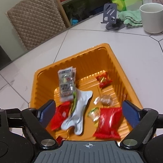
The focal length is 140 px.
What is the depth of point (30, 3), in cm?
102.6
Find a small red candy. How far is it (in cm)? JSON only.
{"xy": [103, 80], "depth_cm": 33.7}
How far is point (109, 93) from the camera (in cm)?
32.2
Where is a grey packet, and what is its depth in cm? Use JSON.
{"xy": [67, 85], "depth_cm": 33.6}
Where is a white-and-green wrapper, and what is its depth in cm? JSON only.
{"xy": [78, 109], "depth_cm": 29.0}
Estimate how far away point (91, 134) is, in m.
0.262
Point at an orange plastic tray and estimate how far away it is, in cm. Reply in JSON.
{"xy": [113, 58], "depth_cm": 30.4}
